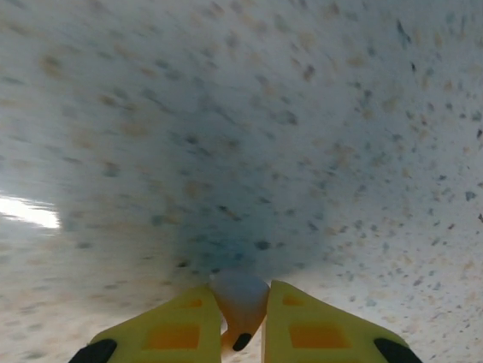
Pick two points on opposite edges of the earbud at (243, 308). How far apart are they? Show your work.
True size ≈ 1.8 cm
Edges: (236, 271), (250, 339)
Size in the image = √((250 − 236)² + (339 − 271)²) = 69 px
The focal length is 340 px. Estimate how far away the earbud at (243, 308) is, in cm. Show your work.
Depth = focal length × true size / size in the image = 340 × 1.8 / 69 = 8.9 cm
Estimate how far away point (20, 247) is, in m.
0.08
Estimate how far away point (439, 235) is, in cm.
11.1
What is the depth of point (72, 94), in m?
0.07
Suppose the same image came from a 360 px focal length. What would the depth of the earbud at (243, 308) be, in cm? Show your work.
Depth = focal length × true size / size in the image = 360 × 1.8 / 69 = 9.4 cm
